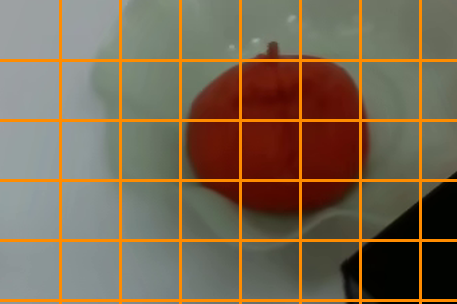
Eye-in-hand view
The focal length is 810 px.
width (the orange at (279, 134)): 3.5 in
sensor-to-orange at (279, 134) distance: 14.9 in
